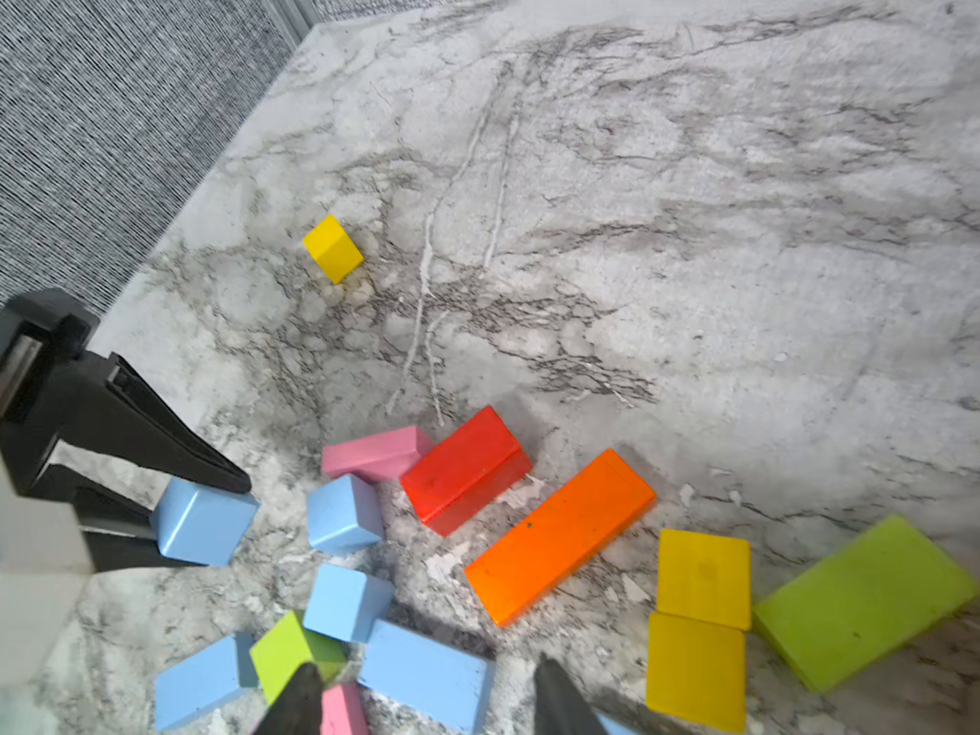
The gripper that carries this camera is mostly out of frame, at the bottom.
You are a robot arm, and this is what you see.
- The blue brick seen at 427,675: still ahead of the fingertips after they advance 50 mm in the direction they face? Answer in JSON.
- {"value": true}
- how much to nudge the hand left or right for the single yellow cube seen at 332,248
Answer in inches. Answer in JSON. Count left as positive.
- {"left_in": 3.0}
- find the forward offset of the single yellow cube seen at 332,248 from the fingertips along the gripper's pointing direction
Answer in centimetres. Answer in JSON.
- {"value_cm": 32.1}
